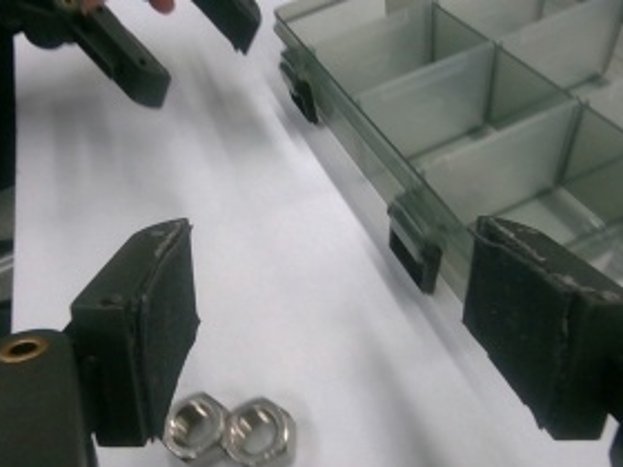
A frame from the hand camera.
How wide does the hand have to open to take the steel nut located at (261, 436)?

23 millimetres

